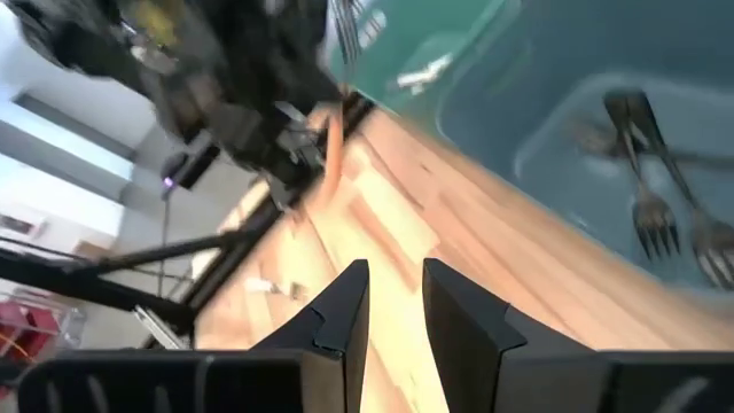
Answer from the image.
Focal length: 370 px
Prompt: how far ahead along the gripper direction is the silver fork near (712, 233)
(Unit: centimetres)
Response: 13.8 centimetres

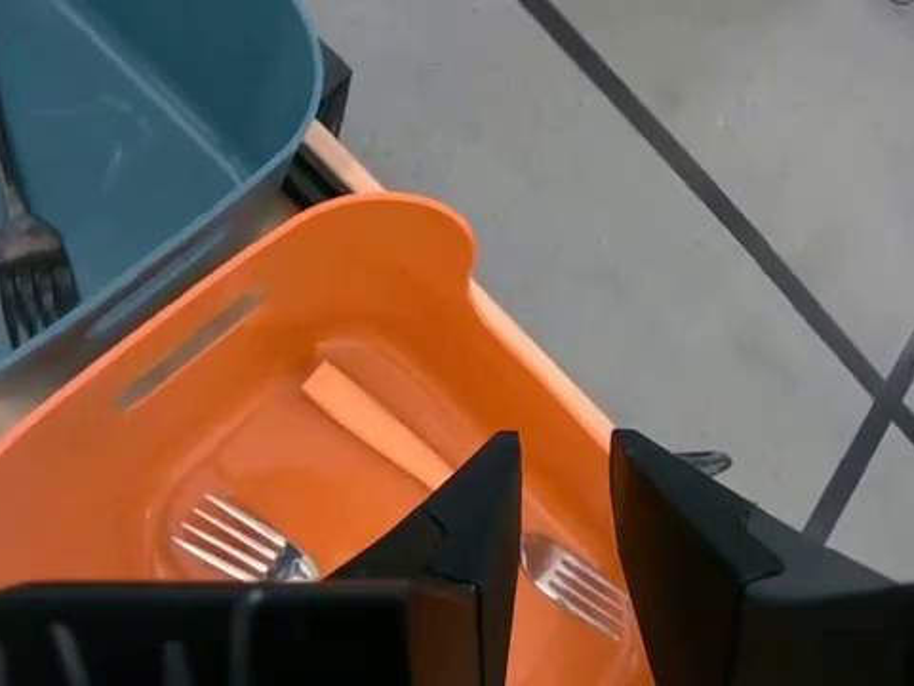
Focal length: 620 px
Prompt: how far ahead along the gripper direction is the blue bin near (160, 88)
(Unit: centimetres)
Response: 22.5 centimetres

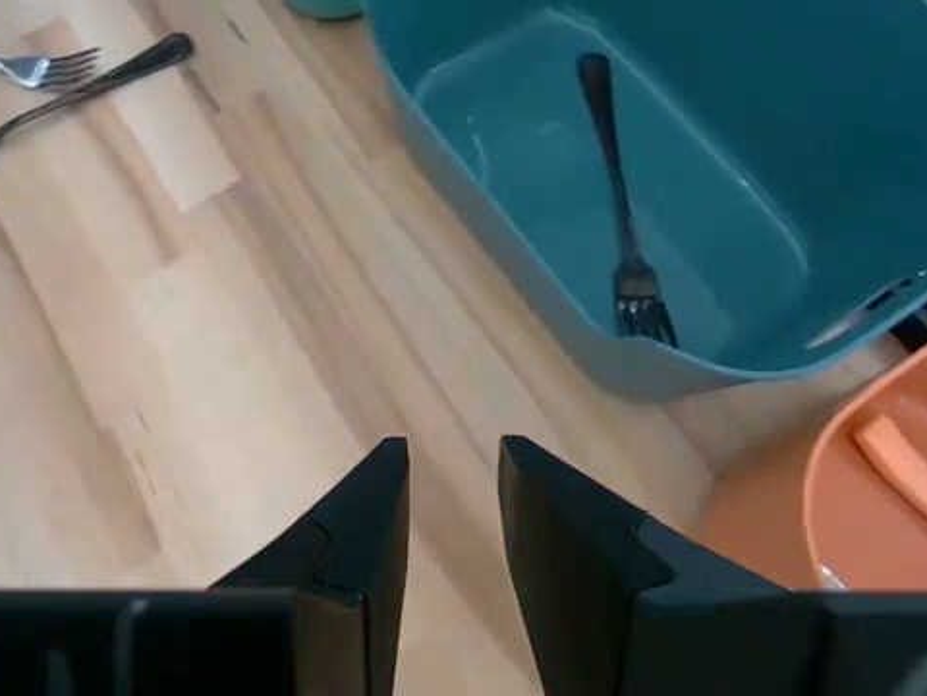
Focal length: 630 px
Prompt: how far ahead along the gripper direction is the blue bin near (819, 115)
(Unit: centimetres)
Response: 23.5 centimetres

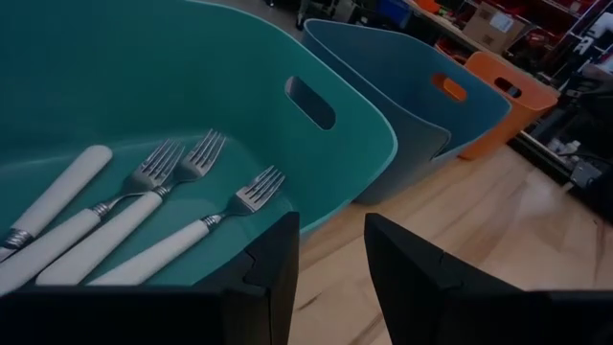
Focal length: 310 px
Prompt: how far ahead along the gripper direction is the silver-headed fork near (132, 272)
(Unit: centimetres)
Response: 5.6 centimetres

